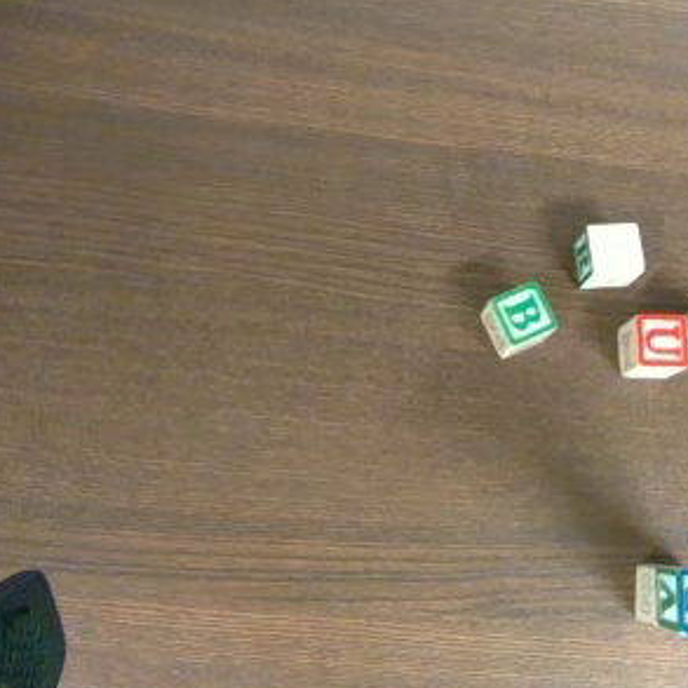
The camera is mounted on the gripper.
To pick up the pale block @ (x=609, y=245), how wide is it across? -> About 3.9 centimeters, judging by the image.
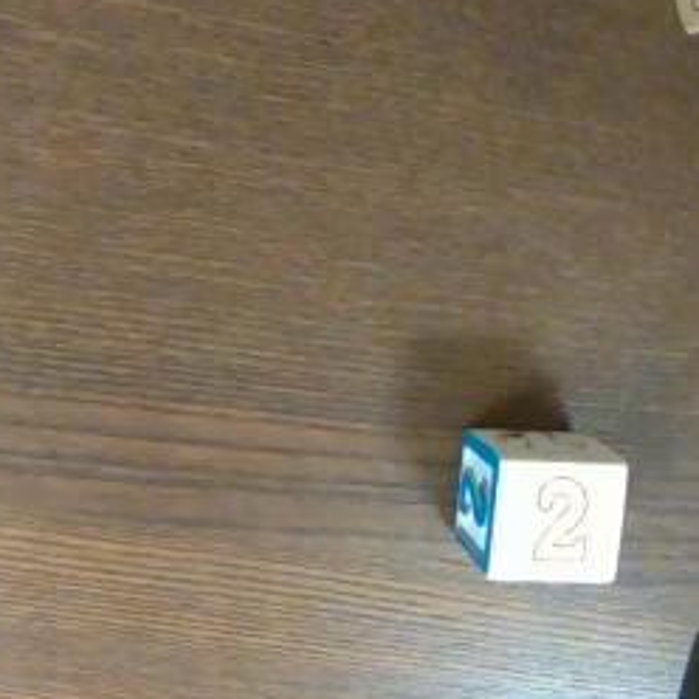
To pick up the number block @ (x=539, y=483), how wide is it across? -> About 3.8 centimeters, judging by the image.
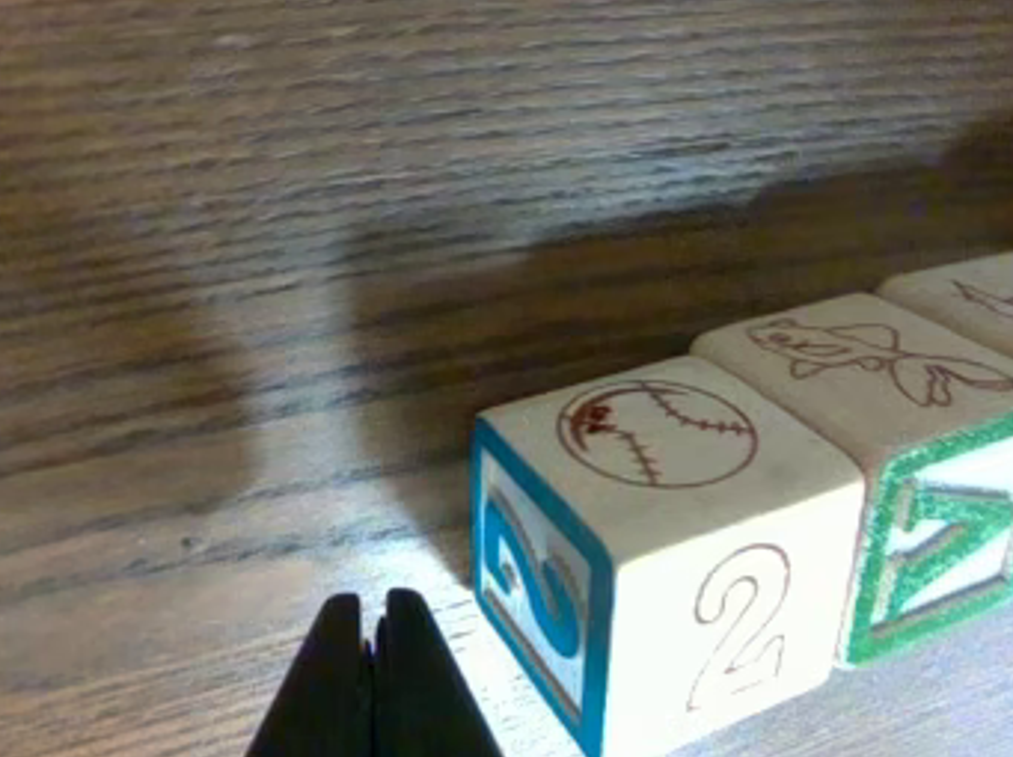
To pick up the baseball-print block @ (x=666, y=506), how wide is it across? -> About 4.3 centimeters, judging by the image.
